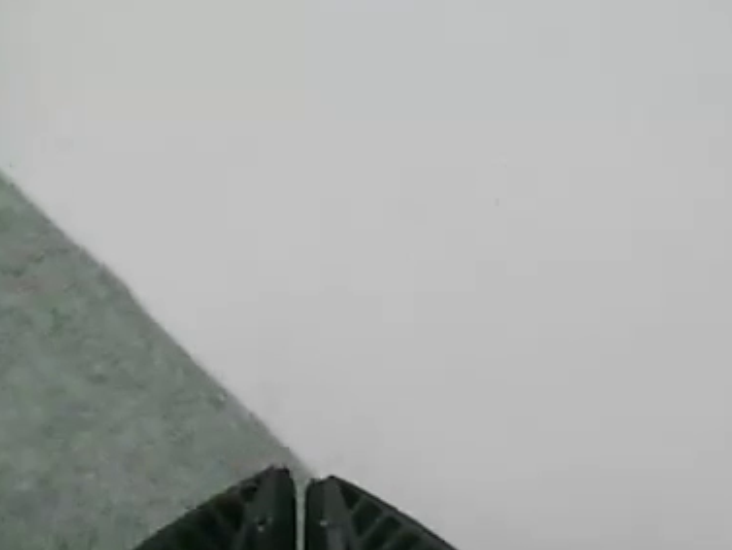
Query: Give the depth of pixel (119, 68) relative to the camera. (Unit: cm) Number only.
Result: 44.6
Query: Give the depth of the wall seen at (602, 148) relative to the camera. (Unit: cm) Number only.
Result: 34.5
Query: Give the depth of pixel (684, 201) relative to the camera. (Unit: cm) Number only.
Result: 33.5
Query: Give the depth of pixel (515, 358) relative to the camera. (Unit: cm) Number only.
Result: 38.0
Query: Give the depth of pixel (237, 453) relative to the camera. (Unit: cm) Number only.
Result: 42.3
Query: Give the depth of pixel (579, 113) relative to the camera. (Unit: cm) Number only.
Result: 34.6
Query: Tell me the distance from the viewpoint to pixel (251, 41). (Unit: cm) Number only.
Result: 40.8
